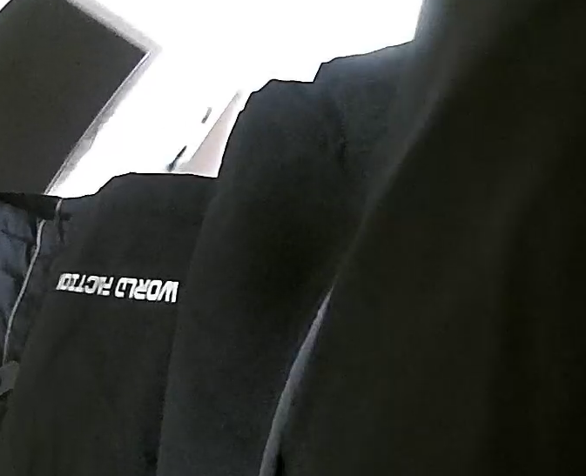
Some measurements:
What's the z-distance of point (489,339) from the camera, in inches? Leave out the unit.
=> 2.6
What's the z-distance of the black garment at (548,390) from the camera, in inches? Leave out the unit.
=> 2.3
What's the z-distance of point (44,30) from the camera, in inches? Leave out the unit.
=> 65.2
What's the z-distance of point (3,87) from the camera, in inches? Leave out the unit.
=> 61.3
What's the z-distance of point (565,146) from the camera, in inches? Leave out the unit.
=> 2.6
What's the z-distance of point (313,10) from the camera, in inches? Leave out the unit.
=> 90.7
